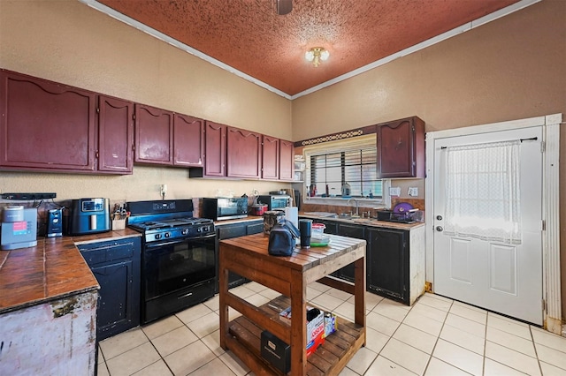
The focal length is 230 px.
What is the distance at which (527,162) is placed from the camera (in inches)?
95.4

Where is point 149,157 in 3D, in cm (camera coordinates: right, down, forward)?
(-154, -35, 268)

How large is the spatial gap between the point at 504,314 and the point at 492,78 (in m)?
2.65

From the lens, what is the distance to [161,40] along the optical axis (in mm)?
3027

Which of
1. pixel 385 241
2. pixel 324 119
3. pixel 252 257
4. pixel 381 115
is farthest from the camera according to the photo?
pixel 324 119

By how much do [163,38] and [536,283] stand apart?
16.9 ft

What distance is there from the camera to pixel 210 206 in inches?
129

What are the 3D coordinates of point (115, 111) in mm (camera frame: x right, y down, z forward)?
(-1758, -802, 2418)

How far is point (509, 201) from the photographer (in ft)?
8.29

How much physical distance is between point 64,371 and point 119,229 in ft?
5.57

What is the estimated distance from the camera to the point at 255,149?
12.5ft

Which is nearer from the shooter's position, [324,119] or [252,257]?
[252,257]

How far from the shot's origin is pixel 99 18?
2.55m

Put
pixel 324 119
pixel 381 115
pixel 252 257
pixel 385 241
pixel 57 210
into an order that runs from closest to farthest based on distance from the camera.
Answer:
pixel 252 257
pixel 57 210
pixel 385 241
pixel 381 115
pixel 324 119

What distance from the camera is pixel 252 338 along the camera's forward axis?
191 cm

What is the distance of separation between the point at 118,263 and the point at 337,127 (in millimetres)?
3675

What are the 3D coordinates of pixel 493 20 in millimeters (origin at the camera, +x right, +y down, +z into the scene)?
(2420, -1923, 2645)

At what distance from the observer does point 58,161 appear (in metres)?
2.10

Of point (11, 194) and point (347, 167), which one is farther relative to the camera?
point (347, 167)

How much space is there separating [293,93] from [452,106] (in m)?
2.84

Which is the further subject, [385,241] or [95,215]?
[385,241]

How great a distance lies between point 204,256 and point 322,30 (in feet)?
10.3

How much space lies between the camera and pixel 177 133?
2.90 meters
